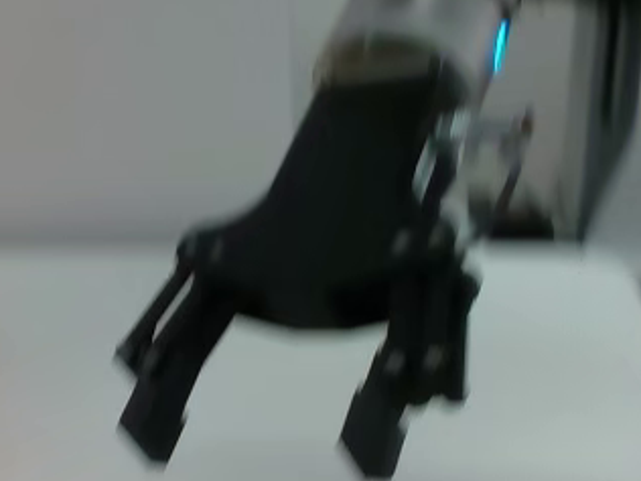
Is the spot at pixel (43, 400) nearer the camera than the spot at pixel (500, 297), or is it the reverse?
The spot at pixel (43, 400).
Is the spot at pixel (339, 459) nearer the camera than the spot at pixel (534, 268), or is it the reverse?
The spot at pixel (339, 459).
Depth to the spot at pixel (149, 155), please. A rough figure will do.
About 31 inches.
